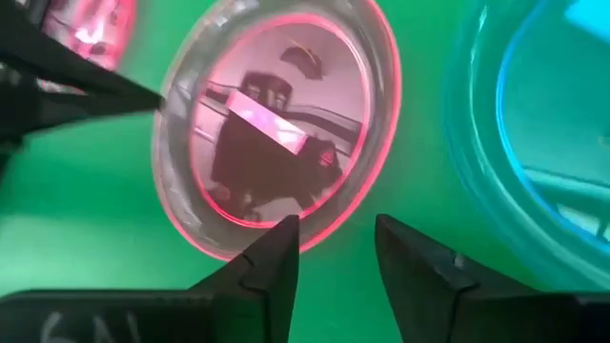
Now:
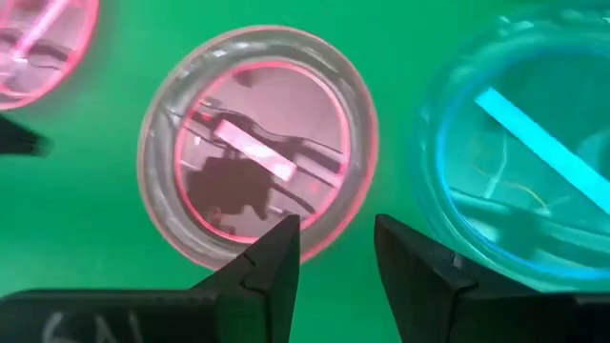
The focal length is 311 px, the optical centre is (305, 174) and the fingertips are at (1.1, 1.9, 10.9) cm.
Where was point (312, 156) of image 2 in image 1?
[325, 127]
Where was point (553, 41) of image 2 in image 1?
out of view
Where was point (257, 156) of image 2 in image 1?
[270, 130]
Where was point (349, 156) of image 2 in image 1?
[369, 122]
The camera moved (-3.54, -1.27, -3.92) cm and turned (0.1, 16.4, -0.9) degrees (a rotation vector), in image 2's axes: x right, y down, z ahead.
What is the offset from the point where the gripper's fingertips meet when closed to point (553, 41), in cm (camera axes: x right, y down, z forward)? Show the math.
Match in image 1: out of view, so can't triangulate
Depth ≈ 16.9 cm
Right of the camera ≈ 13.7 cm
Down from the camera ≈ -7.3 cm
Offset = (right, down, depth) - fingertips = (13.7, -7.3, 16.9) - (1.1, 1.9, 10.9) = (12.6, -9.2, 6.0) cm
Between the fingers? no
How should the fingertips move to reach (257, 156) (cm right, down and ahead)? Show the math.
Match in image 1: (270, 130)
Lens distortion: small
Without the rotation = (270, 130) rotated by (-0.1, -16.4, 0.9) degrees = (175, 126)
Disparity in x = 175 - 257 = -82 px
Pixels from centre = 175 - 305 = -130 px
Depth = (focal length · move right - pixels from centre · move ahead) / disparity = (311 · (-3.54) - (-130) · (-3.92)) / (-82) = (-1100.94 - 509.6) / (-82) = -1610.54 / (-82) = 19.6 cm
Right of the camera = (x - centre x) · depth / focal length = (257 - 305) · 19.6 / 311 = -3.0 cm
Down from the camera = (y - centre y) · depth / focal length = (156 - 174) · 19.6 / 311 = -1.1 cm
Offset = (right, down, depth) - fingertips = (-3.0, -1.1, 19.6) - (1.1, 1.9, 10.9) = (-4.1, -3.0, 8.7) cm
Between the fingers? no
